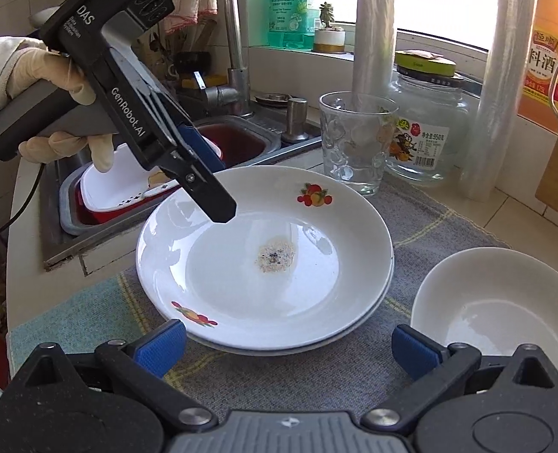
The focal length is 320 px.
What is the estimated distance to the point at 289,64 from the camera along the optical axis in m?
0.571

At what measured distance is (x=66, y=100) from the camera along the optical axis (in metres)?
0.171

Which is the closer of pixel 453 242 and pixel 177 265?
pixel 177 265

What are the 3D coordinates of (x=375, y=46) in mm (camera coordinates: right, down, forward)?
(118, -230, 343)

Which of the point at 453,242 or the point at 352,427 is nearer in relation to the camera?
the point at 352,427

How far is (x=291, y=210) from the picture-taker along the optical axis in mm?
276

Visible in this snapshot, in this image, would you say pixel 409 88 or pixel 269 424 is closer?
pixel 269 424

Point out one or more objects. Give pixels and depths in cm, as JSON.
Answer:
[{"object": "stained plate", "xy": [265, 256], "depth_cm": 24.3}]

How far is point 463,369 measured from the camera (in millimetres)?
67

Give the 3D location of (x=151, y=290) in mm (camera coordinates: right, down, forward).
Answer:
(-70, 34, 163)

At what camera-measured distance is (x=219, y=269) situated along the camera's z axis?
22.5 centimetres

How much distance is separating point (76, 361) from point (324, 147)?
0.285 meters

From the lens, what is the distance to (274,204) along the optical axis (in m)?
0.280

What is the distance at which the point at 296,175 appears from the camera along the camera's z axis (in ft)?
0.911

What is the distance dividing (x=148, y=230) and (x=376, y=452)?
189mm

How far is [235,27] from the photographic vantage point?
1.511 ft

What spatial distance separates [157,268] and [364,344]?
13.7cm

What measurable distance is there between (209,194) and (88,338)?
0.141m
